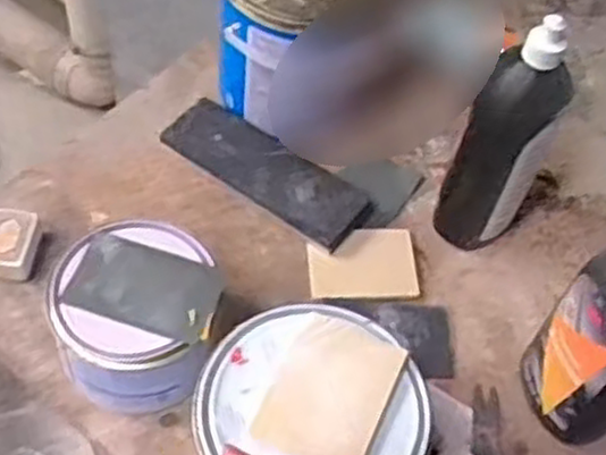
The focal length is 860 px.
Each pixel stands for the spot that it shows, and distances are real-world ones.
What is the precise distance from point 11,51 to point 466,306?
66.32 inches

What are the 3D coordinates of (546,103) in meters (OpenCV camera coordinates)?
(0.205, -0.104, 0.716)

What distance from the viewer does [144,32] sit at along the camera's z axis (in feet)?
5.144

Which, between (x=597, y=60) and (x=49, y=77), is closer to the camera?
(x=597, y=60)

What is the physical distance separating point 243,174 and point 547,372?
353 millimetres

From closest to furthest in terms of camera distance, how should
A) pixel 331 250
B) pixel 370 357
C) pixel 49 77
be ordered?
pixel 370 357, pixel 331 250, pixel 49 77

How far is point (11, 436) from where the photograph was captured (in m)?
1.503

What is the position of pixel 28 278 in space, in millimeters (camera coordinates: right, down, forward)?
(-250, 47, 788)

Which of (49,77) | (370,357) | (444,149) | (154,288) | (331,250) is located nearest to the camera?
(370,357)

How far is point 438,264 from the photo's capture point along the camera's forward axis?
0.840m

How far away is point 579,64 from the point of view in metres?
1.065

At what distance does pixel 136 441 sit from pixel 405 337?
254 mm

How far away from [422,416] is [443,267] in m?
0.281

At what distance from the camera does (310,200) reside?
0.841m

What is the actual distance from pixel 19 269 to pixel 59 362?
94 millimetres

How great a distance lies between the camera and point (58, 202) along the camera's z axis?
84.8 centimetres

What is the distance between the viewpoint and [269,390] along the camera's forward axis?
0.573 metres

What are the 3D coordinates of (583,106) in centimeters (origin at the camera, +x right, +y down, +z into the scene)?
(34.0, -14.7, 102.5)

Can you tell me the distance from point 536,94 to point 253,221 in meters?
0.297

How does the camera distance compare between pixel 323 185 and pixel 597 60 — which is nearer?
pixel 323 185

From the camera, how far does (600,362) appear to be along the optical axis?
630 millimetres

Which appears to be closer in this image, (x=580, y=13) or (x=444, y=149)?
(x=444, y=149)

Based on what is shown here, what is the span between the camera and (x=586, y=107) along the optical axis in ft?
3.352
